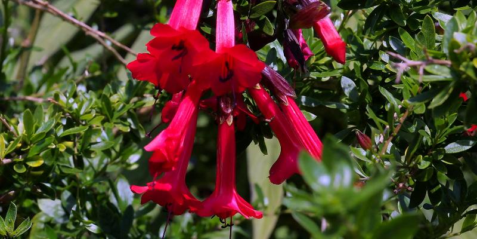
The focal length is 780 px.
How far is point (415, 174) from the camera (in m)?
0.52
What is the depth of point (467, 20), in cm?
47.2
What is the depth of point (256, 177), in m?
0.80
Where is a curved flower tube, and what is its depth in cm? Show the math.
Location: (172, 183)
Edge pixels: (163, 205), (196, 115)
Size in the image = √((196 - 163)² + (205 - 115)²) = 96 px
True size ≈ 6.6 cm
Distance from the camera = focal length × true size / size in the image = 780 × 6.6 / 96 = 53.6 cm
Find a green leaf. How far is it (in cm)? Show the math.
Location: (319, 103)
Edge pixels: (300, 100), (349, 107)
Size in the image = √((349 - 300)² + (107 - 100)²) = 49 px
True size ≈ 3.6 cm
Distance from the camera = focal length × true size / size in the image = 780 × 3.6 / 49 = 57.3 cm
